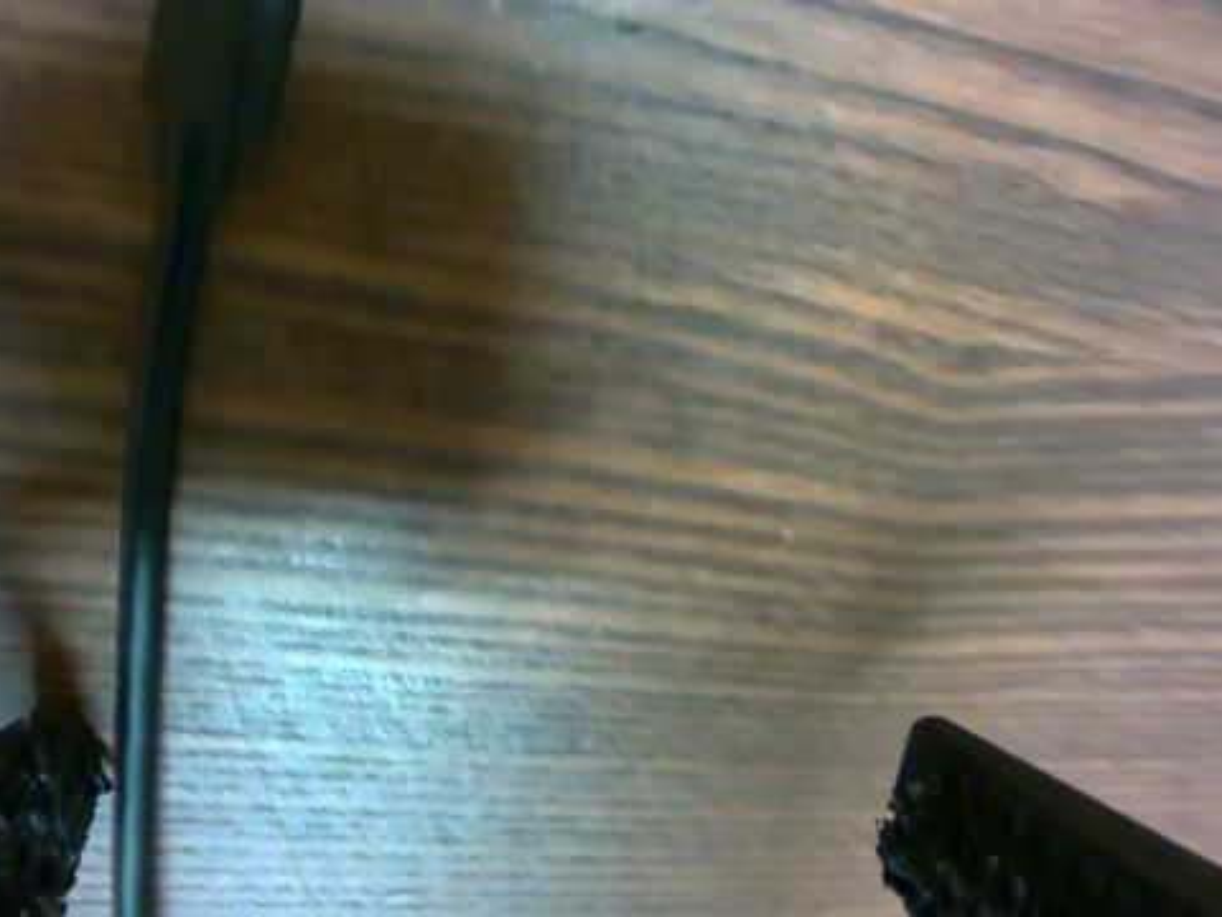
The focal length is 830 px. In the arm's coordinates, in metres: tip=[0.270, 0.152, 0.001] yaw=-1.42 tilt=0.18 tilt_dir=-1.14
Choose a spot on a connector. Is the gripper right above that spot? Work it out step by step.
Connector: at (215, 62)
Spot straight below the gripper: (486, 697)
Error right in the image ≈ -0.024 m
Error up in the image ≈ 0.072 m
Image right, in the arm's axes = (cos(yaw), sin(yaw)) = (cos(-1.42), sin(-1.42)) = (0.150, -0.989)
Image up, in the arm's axes = (-sin(yaw), cos(yaw)) = (0.989, 0.150)
Move = error right × image right + error up × image up = -0.024 × (0.150, -0.989) + 0.072 × (0.989, 0.150) = (0.068, 0.035) m
Target = tip + move = (0.270, 0.152) + (0.068, 0.035) = (0.338, 0.187) m
Distance to move = √(0.068² + 0.035²) = 0.076 m
Lined up (within 0.02 m)? 0.076 ≥ 0.02, so no
